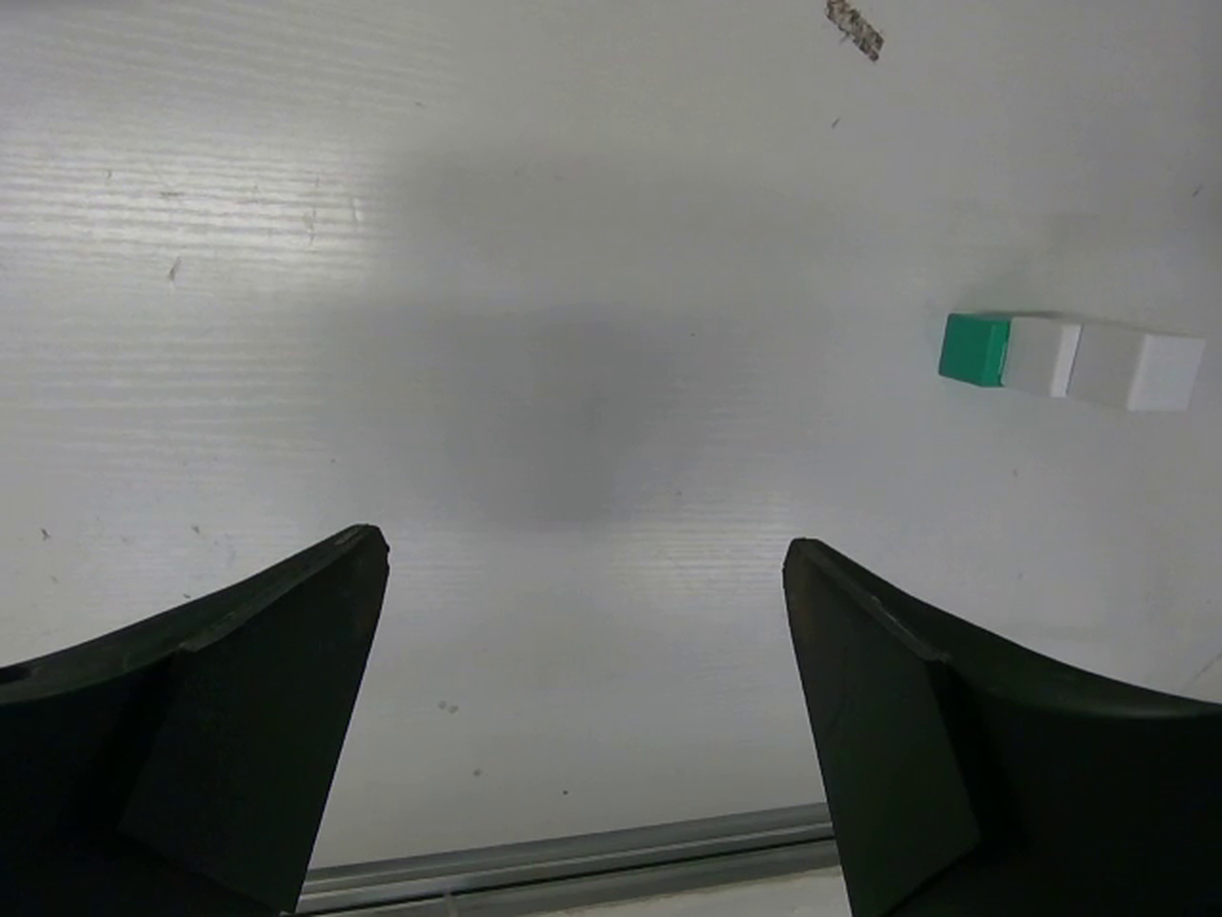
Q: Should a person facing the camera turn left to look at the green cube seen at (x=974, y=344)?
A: yes
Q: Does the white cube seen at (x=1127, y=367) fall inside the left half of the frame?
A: no
